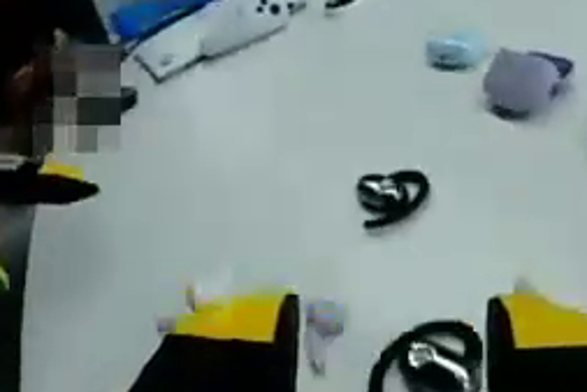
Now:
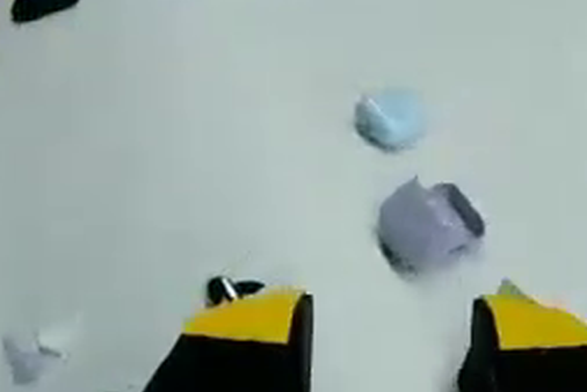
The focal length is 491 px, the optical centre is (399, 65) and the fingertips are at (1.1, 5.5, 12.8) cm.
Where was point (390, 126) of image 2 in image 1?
[466, 48]
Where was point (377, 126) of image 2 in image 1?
[453, 55]
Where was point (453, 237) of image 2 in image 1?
[548, 80]
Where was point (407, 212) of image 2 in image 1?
[511, 72]
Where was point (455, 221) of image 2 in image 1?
[548, 67]
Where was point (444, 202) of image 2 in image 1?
[537, 58]
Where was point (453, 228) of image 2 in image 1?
[547, 73]
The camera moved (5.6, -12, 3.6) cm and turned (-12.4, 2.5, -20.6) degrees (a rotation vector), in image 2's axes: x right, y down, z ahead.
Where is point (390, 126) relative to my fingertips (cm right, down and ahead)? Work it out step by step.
Match in image 1: (466, 48)
Lens distortion: small
With the camera's turn undone = (466, 48) rotated by (12.4, -2.5, 20.6) degrees = (467, -36)
Parallax in y = -36 - 126 = -162 px
Pixels from centre = -36 - 65 = -101 px
Depth = (focal length * move down - pixels from centre * move ahead) / parallax = (491 * (-12) - (-101) * 3.6) / (-162) = (-5892 - (-363.6)) / (-162) = -5528.4 / (-162) = 34.1 cm
Right of the camera = (x - centre x) * depth / focal length = (390 - 399) * 34.1 / 491 = -0.6 cm
Down from the camera = (y - centre y) * depth / focal length = (126 - 65) * 34.1 / 491 = 4.2 cm
From the fingertips = (right, down, depth) - fingertips = (-0.6, 4.2, 34.1) - (1.1, 5.5, 12.8) = (-1.7, -1.3, 21.3) cm
Would closing now pinch that exact spot? no
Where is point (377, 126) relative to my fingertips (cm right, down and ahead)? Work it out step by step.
Match in image 1: (453, 55)
Lens distortion: small
With the camera's turn undone = (453, 55) rotated by (12.4, -2.5, 20.6) degrees = (452, -34)
Parallax in y = -34 - 126 = -160 px
Pixels from centre = -34 - 65 = -99 px
Depth = (focal length * move down - pixels from centre * move ahead) / parallax = (491 * (-12) - (-99) * 3.6) / (-160) = (-5892 - (-356.4)) / (-160) = -5535.6 / (-160) = 34.6 cm
Right of the camera = (x - centre x) * depth / focal length = (377 - 399) * 34.6 / 491 = -1.6 cm
Down from the camera = (y - centre y) * depth / focal length = (126 - 65) * 34.6 / 491 = 4.3 cm
From the fingertips = (right, down, depth) - fingertips = (-1.6, 4.3, 34.6) - (1.1, 5.5, 12.8) = (-2.7, -1.2, 21.8) cm
Would closing now pinch that exact spot? no
